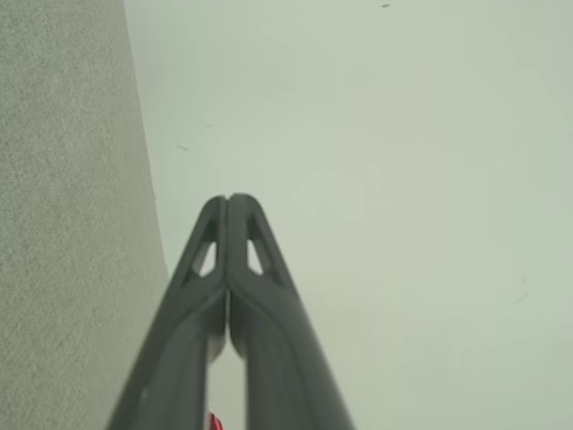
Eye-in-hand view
> Pixel (539, 194) is less than 100cm from camera, true?
Options: Yes | No
Yes
> How much further from the lens than pixel (81, 263) is pixel (468, 66)?
Options: 33cm | 50cm | 15cm | 22cm
22cm
> How far does pixel (420, 257) lie from the point of view of this shot?
Options: 33cm | 67cm
67cm
> From where this photo was taken, how far away is pixel (18, 39)?
Options: 39cm | 26cm
26cm
> Guess how far pixel (44, 348) is from the lens.
Options: 30cm | 20cm
30cm
> Distance from pixel (539, 194) to pixel (468, 66)?
Options: 9cm | 18cm
18cm
> Depth reading at pixel (255, 67)?
Options: 59cm | 118cm
59cm
